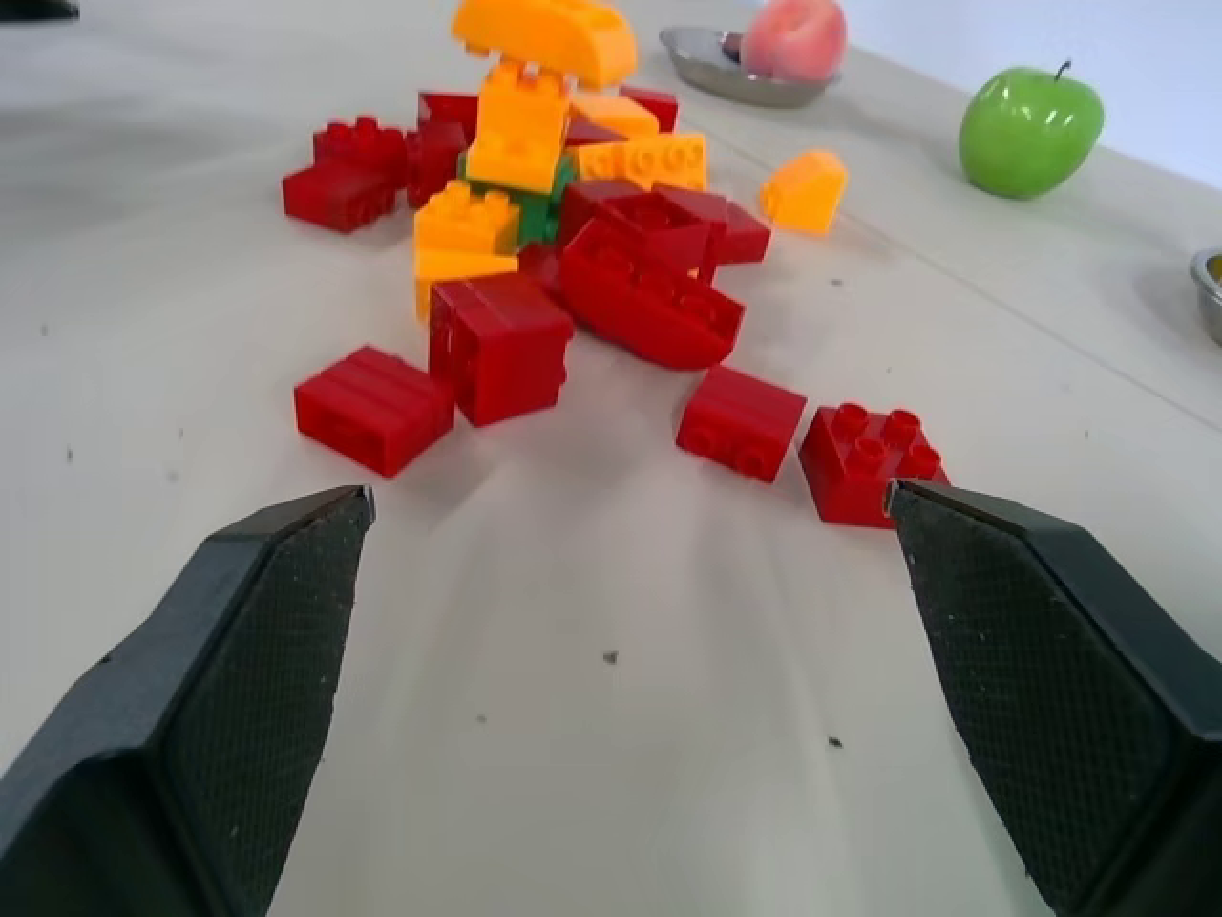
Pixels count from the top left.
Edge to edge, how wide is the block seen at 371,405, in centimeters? Approximately 3.5 centimeters.
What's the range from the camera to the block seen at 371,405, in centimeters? Roughly 19.3 centimeters.
